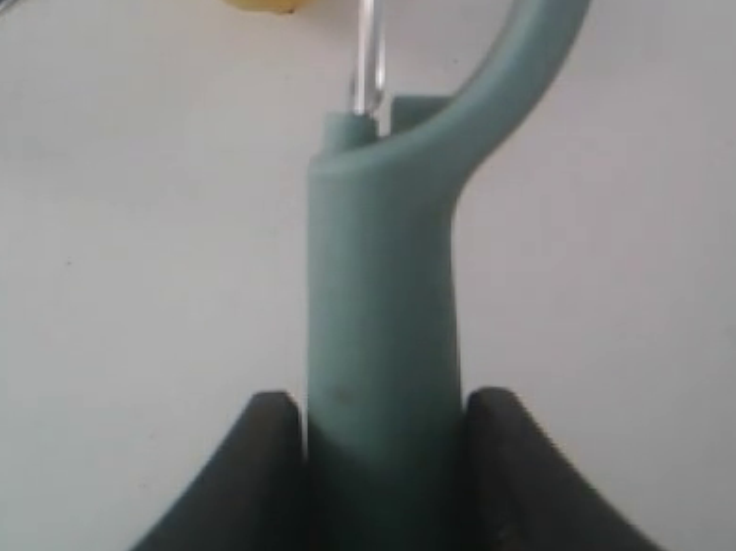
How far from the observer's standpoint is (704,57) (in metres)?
0.340

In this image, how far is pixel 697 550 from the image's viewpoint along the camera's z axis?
327mm

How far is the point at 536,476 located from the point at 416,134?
4.1 cm

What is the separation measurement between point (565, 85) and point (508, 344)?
96 mm

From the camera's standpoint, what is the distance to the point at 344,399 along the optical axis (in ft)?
0.345

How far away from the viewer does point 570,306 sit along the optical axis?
13.05 inches

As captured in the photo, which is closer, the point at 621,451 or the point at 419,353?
the point at 419,353

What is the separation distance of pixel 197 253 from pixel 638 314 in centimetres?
15.8

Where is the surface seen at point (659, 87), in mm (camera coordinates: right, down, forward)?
(107, -69, 338)

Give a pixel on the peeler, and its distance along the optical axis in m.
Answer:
(380,259), 0.106 m

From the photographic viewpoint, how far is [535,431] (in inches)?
4.13

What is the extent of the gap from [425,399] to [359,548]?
1.7 centimetres

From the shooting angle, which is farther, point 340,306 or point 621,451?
point 621,451

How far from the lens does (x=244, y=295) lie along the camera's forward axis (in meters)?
0.326

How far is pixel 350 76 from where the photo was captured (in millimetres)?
333

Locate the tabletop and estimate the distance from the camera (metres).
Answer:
(710, 182), 0.337 metres

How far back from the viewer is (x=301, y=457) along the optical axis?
112 mm

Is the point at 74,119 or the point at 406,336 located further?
the point at 74,119

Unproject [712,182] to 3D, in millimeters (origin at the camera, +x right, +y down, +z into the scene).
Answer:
(125, -34, 337)
